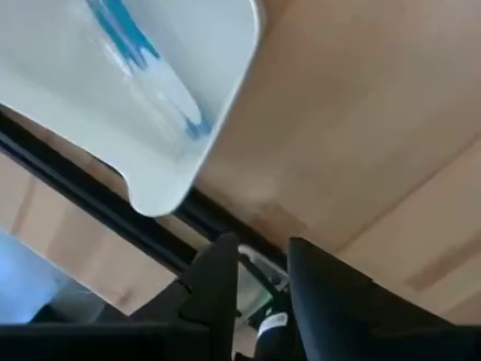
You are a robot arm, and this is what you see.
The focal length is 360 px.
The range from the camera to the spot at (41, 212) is 34.0cm.
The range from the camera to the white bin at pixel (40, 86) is 24.1cm.
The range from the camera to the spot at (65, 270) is 36.5cm.
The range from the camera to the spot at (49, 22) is 24.7cm.
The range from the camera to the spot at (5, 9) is 23.9cm.
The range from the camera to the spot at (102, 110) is 25.4cm.
